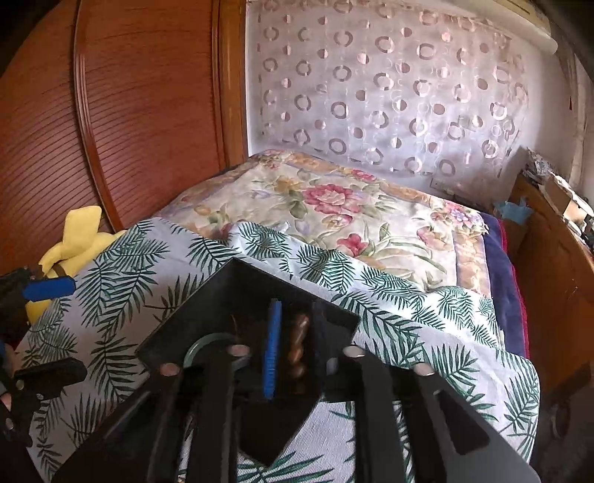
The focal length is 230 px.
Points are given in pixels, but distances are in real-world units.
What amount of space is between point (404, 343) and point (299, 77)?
6.635 feet

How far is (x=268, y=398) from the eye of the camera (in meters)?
0.067

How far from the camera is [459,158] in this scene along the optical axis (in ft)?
4.443

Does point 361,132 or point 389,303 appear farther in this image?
point 361,132

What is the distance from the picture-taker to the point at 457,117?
1.168 meters

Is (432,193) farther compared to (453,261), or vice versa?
(432,193)

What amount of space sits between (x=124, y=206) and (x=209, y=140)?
1.867 feet

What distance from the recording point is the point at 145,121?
2.194ft

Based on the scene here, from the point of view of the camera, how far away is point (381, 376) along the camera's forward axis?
6.5 centimetres

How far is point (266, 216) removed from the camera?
2.773ft

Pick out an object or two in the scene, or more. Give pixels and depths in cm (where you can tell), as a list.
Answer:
- bangle [202, 347]
- brown beaded bracelet [299, 346]
- wooden headboard [130, 112]: 58.2 cm
- floral quilt [334, 208]: 90.5 cm

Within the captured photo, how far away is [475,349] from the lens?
177 mm

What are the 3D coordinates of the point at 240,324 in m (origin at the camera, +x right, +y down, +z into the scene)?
(-0.054, 0.071, 0.208)

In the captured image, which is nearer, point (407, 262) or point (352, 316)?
point (352, 316)

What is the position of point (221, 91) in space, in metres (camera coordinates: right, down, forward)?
(-0.389, -0.829, 0.943)

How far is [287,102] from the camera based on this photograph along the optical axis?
67.38 inches

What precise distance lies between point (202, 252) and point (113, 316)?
5.99 inches

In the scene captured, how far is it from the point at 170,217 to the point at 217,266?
0.599m
